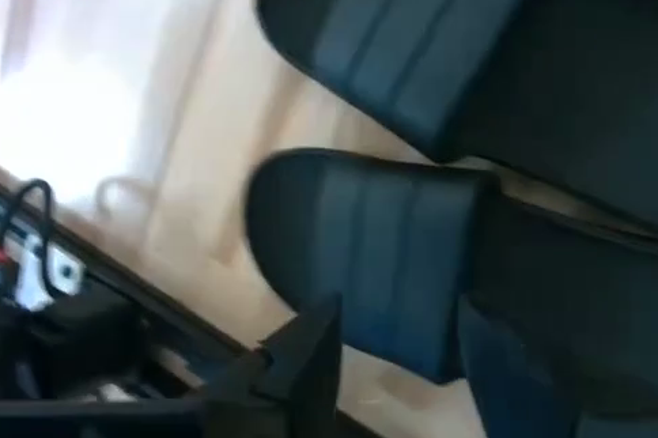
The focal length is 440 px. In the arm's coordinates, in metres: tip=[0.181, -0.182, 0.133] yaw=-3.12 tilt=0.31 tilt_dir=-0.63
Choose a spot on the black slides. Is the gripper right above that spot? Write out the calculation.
Black slides: at (494, 270)
Spot straight below the gripper: (434, 247)
Offset right in the picture ≈ 0.026 m
Offset up in the picture ≈ -0.013 m
Picture right, in the arm's axes = (cos(yaw), sin(yaw)) = (cos(-3.12), sin(-3.12)) = (-1.000, -0.022)
Picture up, in the arm's axes = (-sin(yaw), cos(yaw)) = (0.022, -1.000)
Move = offset right × picture right + offset up × picture up = 0.026 × (-1.000, -0.022) + (-0.013) × (0.022, -1.000) = (-0.026, 0.012) m
Target = tip + move = (0.181, -0.182) + (-0.026, 0.012) = (0.155, -0.170) m
Distance to move = √((-0.026)² + 0.012²) = 0.029 m
Lined up (within 0.02 m)? 0.029 ≥ 0.02, so no
